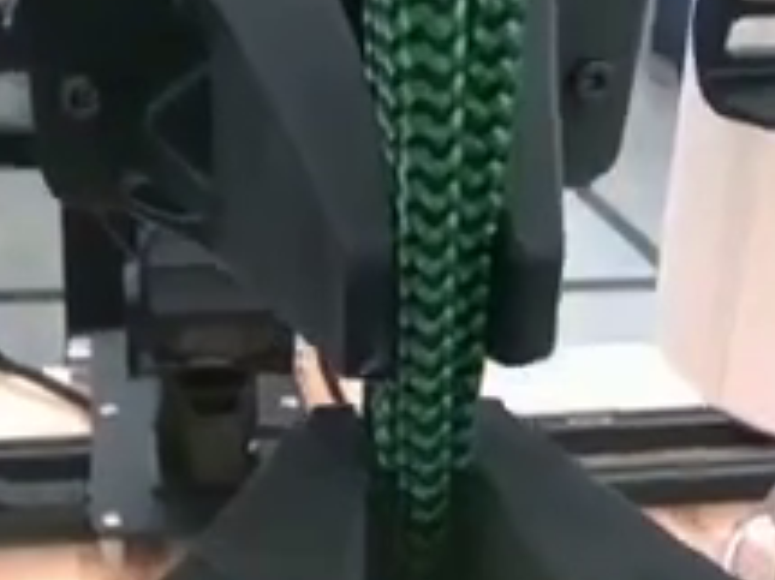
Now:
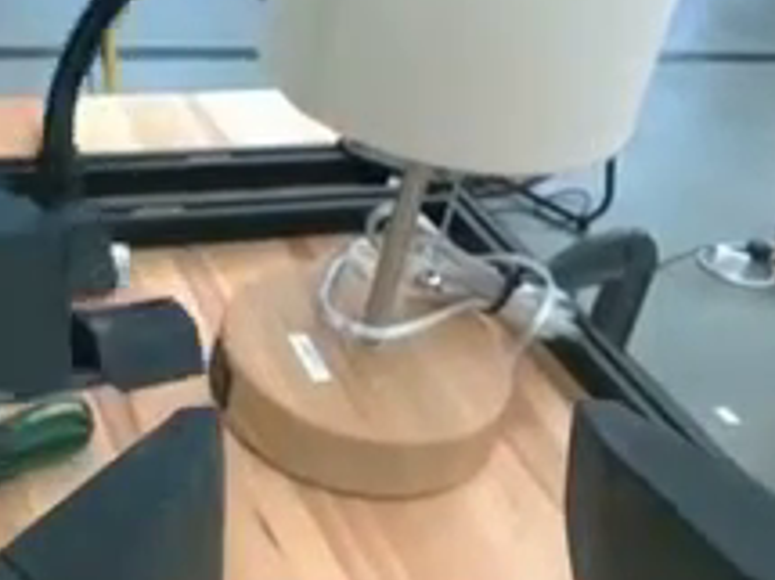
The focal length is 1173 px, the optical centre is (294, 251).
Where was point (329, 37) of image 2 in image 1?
[731, 324]
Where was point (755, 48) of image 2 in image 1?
out of view
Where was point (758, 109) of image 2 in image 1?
out of view
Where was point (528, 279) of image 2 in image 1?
out of view
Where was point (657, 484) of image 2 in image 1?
on the gripper
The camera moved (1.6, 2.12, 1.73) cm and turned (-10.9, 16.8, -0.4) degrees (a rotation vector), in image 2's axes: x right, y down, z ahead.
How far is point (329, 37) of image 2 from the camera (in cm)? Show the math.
Same point in image 1: (731, 324)
Lens distortion: small
Corrected for the turn = (731, 324) rotated by (10.9, -16.8, 0.4) degrees = (369, 102)
Shift in y = 102 - 37 = 65 px
Pixels from centre = 102 - 251 = -149 px
Depth = (focal length * move down - pixels from centre * move ahead) / shift = (1173 * 2.12 - (-149) * 1.73) / 65 = (2486.76 - (-257.77)) / 65 = 2744.53 / 65 = 42.2 cm
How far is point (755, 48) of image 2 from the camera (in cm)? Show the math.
Same point in image 1: out of view, so can't triangulate
Depth by eye ≈ 386.6 cm
